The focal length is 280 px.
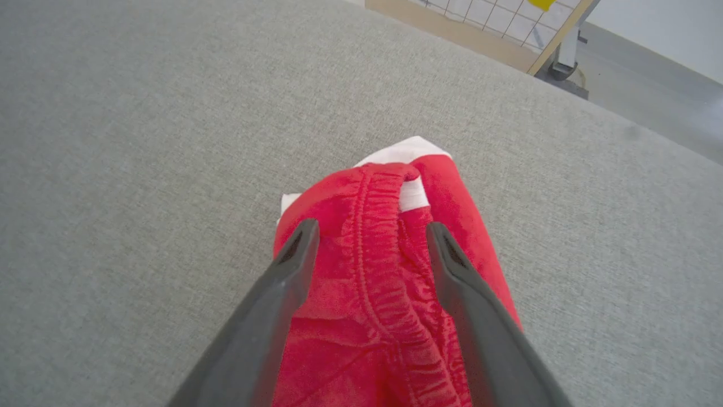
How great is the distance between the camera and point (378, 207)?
0.354ft

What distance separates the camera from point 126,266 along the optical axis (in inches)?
5.67

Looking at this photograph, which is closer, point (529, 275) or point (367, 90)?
point (529, 275)

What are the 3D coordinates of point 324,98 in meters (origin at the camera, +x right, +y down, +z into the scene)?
(-0.025, -0.071, 0.193)

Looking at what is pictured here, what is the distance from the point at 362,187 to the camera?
4.37 inches

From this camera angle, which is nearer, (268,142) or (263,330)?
(263,330)

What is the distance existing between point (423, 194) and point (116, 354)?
0.548 ft

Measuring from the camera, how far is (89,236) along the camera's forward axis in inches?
5.84

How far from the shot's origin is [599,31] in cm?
69.7

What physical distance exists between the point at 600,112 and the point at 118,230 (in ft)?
1.131

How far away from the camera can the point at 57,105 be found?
178 mm

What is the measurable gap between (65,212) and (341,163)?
161mm

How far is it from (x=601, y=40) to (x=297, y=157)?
95.0 cm

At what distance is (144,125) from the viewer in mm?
175

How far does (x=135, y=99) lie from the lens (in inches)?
7.17

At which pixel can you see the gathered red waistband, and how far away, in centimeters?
(383, 271), 10.4 centimeters

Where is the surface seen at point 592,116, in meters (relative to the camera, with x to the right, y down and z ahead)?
(0.182, -0.068, 0.216)

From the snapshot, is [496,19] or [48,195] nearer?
[48,195]
